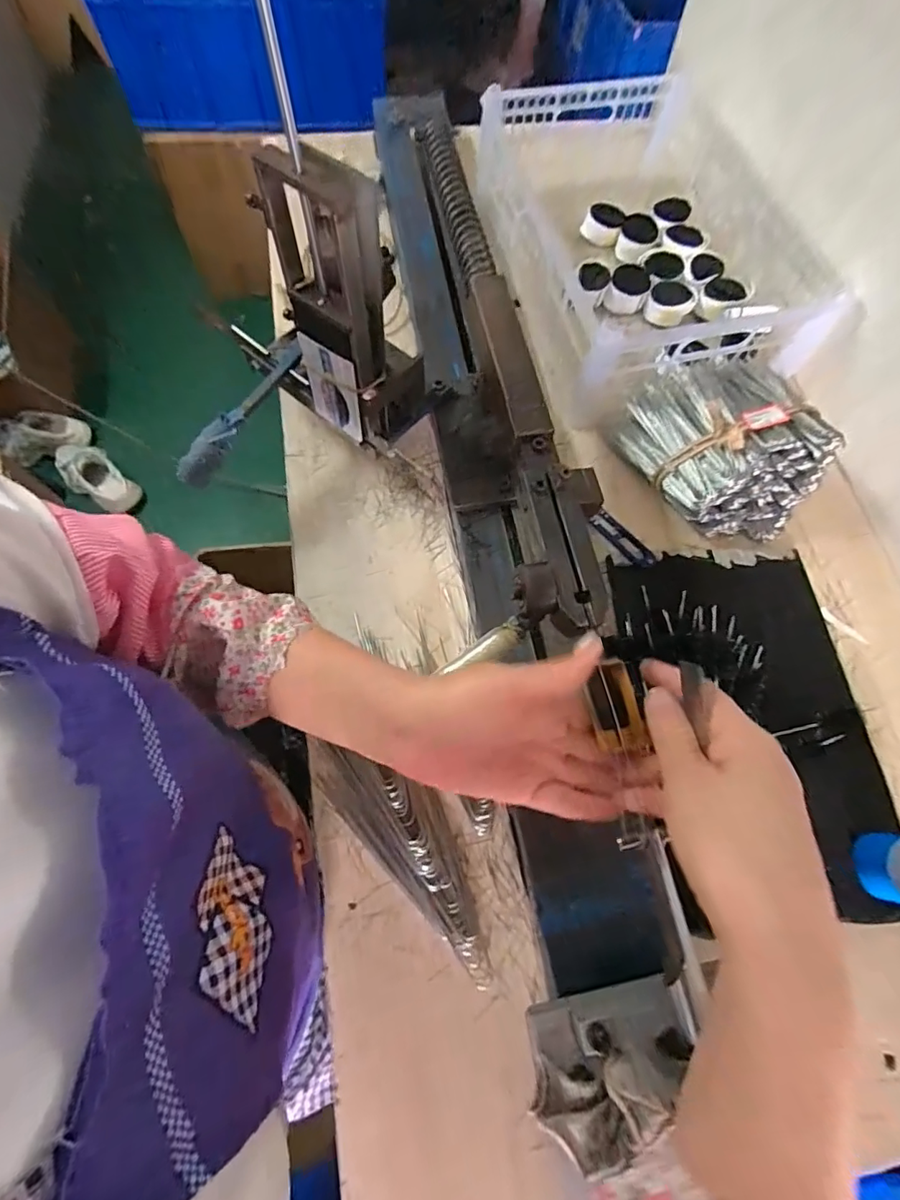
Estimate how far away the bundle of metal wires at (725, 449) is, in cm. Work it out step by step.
Edges: (651, 379), (792, 516)
Actual span ≈ 20.0 cm
Apparent span = √((792 - 651)² + (516 - 379)²) = 197 px
Focal length ≈ 500 px
Depth = focal length · actual span / apparent span = 500 · 20.0 / 197 = 50.8 cm
